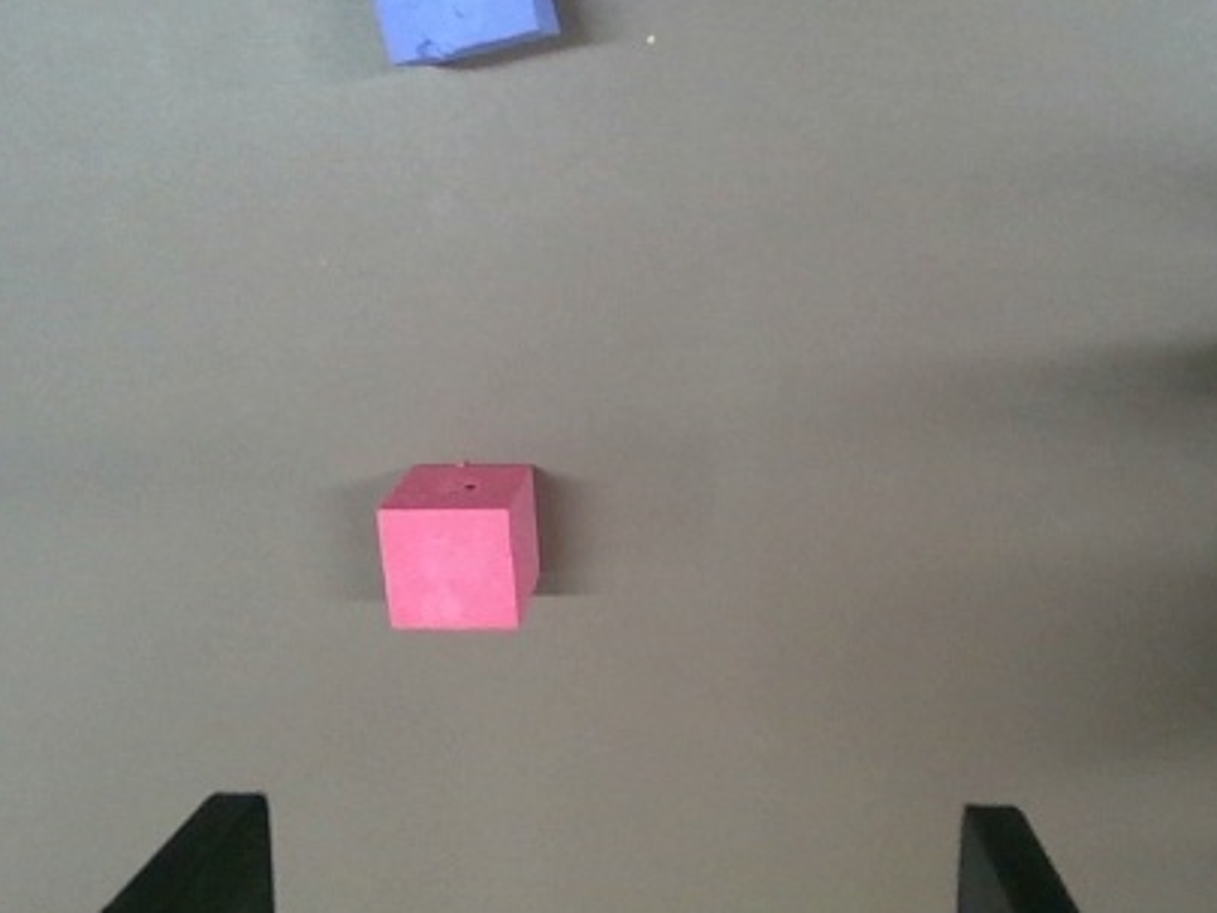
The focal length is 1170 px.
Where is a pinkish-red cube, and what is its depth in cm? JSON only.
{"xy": [456, 522], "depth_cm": 52.0}
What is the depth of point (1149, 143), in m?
0.515
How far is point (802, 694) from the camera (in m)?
0.600
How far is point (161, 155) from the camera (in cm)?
53.5
